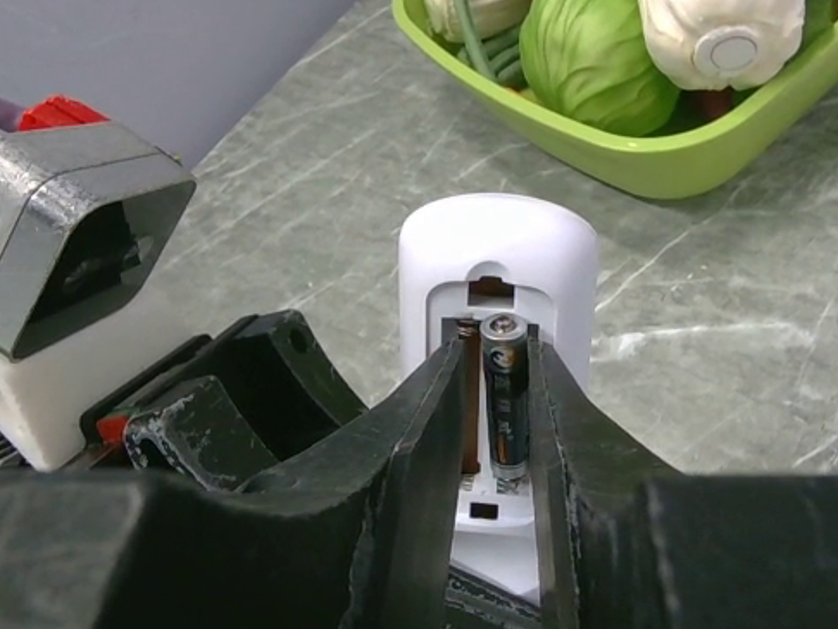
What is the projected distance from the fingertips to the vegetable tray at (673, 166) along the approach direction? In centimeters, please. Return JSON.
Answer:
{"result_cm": 17.5}
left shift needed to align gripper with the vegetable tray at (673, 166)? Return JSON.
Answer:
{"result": false}
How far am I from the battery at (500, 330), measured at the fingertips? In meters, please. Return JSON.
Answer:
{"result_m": 0.006}
